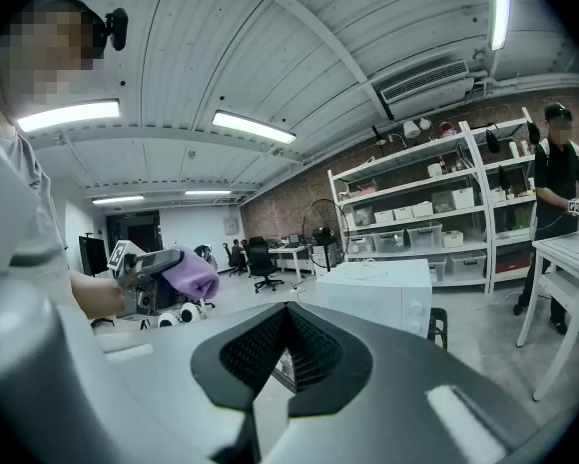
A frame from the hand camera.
Pixel x=254, y=92 is at a depth of 1.40 metres.
Measured from the camera, pixel x=334, y=114 is 2.03 metres away.
From the viewpoint of this photo, pixel x=262, y=141 is 2.59 metres away.
In the real scene, pixel x=157, y=170 and pixel x=254, y=92 are separated by 2.63 metres, point to point.
Pixel x=157, y=170 and pixel x=335, y=301 differ in depth, and the closer of them is pixel x=335, y=301.
